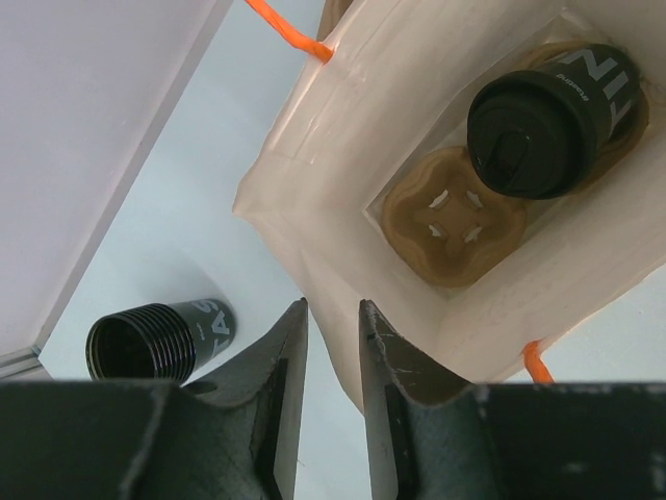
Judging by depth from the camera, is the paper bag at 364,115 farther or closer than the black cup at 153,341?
closer
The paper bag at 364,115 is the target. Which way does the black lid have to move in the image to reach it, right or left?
left
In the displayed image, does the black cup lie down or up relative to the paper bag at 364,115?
down
